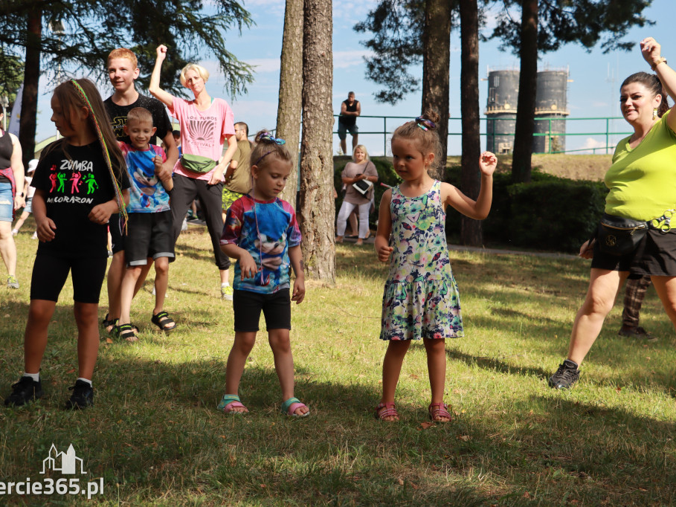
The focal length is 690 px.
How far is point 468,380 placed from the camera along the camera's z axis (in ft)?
16.5

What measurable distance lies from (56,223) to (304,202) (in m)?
5.37

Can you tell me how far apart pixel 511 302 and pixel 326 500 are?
6.24 m

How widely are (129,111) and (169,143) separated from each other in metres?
0.40

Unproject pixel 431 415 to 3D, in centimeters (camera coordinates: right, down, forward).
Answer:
(56, 97, 413)

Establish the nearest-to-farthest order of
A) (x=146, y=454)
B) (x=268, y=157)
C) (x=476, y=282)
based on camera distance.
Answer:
(x=146, y=454) → (x=268, y=157) → (x=476, y=282)

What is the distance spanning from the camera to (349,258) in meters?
12.1

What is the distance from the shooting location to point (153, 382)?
4.47 m

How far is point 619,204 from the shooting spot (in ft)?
15.6

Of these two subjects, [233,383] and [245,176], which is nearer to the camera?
[233,383]

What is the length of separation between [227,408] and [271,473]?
0.91 metres

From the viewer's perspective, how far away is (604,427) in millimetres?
4116

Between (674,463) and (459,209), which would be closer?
(674,463)

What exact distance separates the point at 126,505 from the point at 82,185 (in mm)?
1865

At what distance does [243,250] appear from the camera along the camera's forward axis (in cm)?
390

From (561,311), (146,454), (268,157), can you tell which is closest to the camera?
(146,454)

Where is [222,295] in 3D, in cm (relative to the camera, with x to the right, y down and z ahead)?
(-132, 48, 791)

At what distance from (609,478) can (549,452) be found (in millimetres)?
361

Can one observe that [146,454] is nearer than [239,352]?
Yes

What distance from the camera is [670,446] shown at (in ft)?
12.6

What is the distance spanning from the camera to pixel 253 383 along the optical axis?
15.1 feet

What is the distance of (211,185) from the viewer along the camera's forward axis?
683 cm

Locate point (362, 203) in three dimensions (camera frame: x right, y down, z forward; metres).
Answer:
(0.52, -1.06, 14.61)
